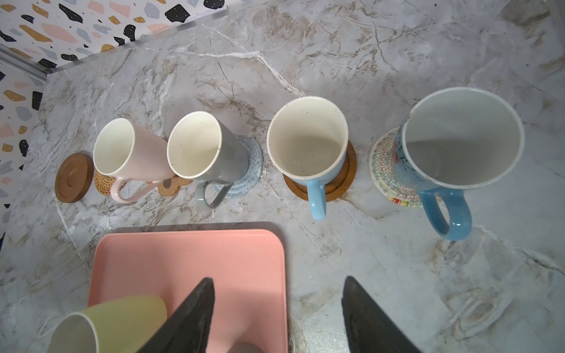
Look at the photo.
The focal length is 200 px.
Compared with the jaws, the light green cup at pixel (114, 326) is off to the left.
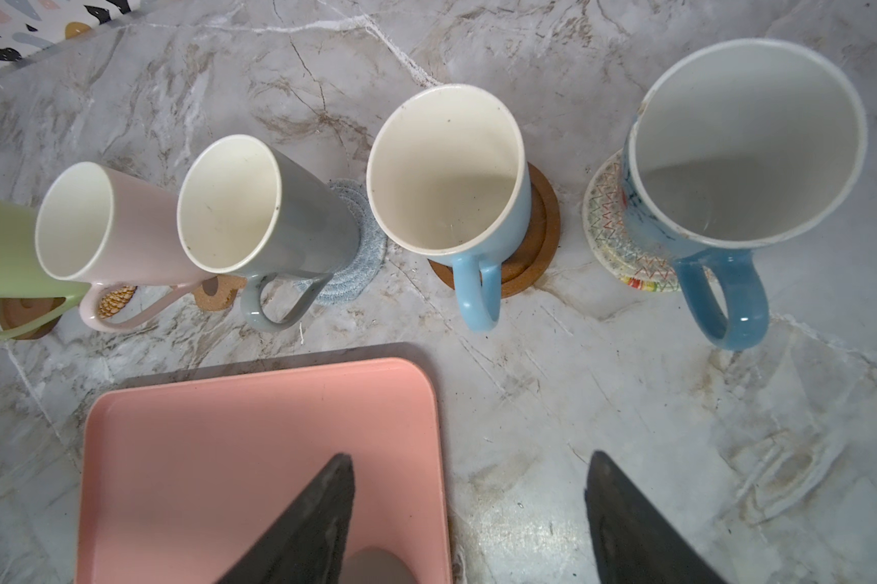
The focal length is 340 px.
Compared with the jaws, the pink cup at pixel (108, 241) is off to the left.
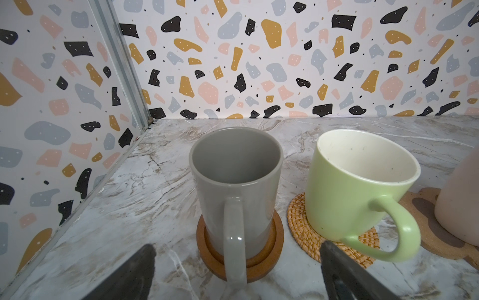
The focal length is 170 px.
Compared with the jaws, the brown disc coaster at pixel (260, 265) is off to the right.
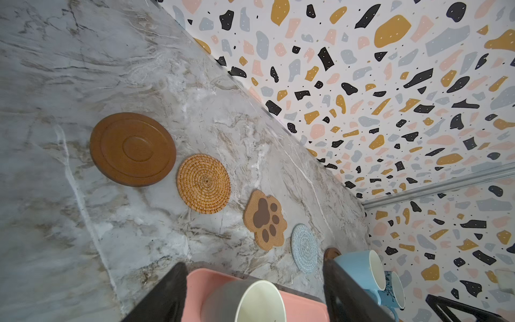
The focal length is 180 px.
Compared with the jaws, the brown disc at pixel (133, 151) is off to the left.
